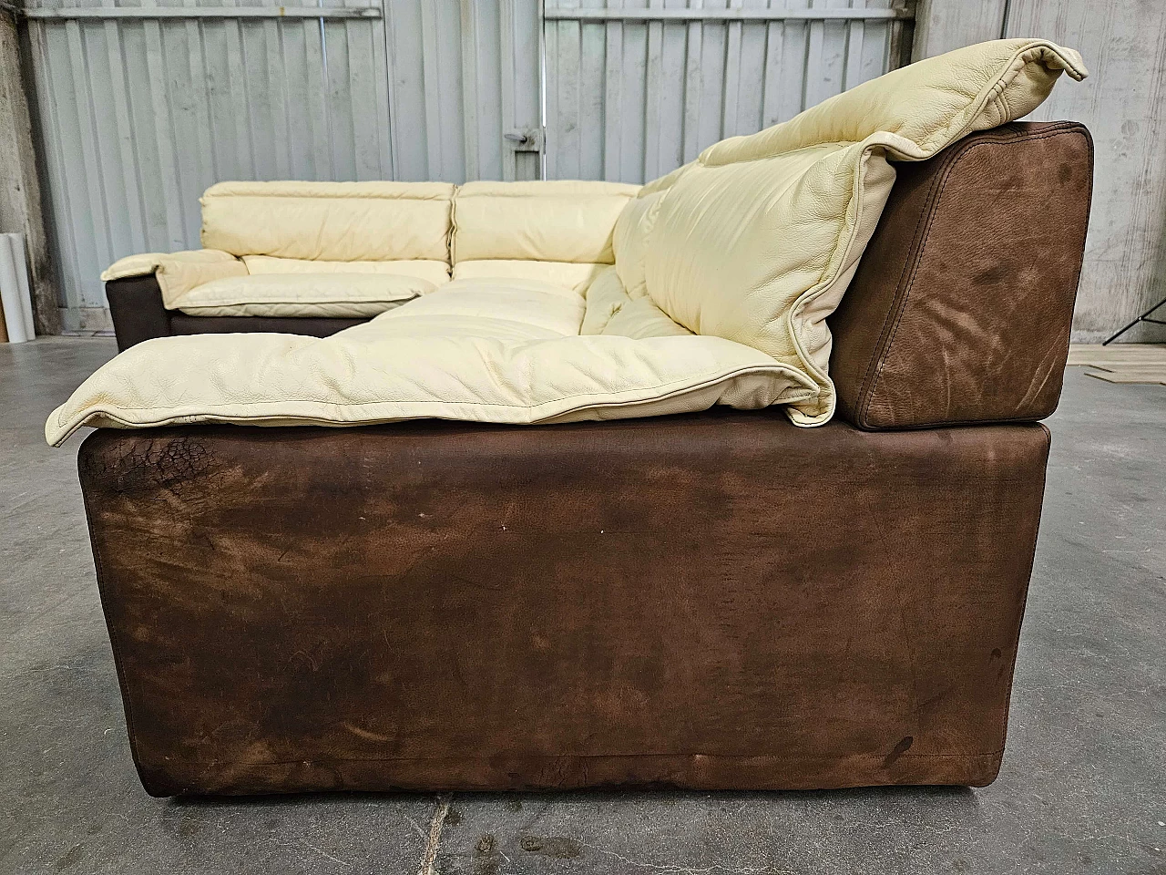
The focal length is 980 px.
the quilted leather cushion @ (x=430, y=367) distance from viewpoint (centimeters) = 95.0
